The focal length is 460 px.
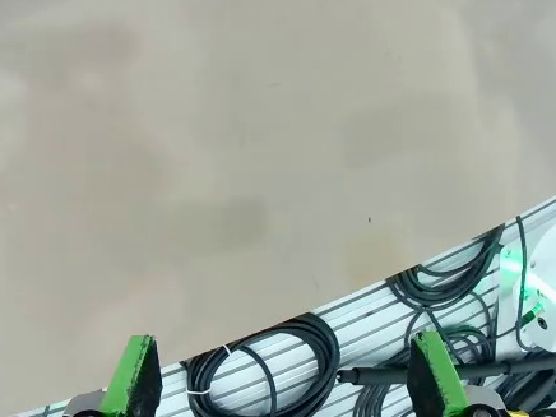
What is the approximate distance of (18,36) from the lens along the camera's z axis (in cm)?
20.2

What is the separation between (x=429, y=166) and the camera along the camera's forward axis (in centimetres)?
31.0

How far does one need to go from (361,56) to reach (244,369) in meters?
0.365

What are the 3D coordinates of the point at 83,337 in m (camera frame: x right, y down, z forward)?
(-0.125, 0.082, 0.270)

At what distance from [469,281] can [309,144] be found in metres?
0.377

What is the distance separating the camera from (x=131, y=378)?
0.361 feet

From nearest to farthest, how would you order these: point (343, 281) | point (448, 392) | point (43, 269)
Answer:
point (448, 392) → point (43, 269) → point (343, 281)

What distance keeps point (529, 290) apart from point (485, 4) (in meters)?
0.438

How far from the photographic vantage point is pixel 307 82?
0.860 ft

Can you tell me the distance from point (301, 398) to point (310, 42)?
428mm

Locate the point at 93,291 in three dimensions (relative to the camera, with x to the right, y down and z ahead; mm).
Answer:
(-112, 50, 262)

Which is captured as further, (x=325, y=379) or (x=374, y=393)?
(x=374, y=393)

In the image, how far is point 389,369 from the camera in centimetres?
54.7

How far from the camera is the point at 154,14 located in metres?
0.222

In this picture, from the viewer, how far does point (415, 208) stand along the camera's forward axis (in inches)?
12.49

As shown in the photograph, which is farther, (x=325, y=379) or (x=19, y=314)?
(x=325, y=379)

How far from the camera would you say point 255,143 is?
0.868ft

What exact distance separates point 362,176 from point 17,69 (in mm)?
217

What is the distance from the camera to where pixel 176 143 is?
0.250m

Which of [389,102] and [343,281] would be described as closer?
[389,102]

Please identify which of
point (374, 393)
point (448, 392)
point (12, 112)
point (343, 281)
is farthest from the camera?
point (374, 393)

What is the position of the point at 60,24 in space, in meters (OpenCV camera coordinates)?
(-0.112, -0.096, 0.208)

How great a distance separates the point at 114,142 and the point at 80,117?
0.023m
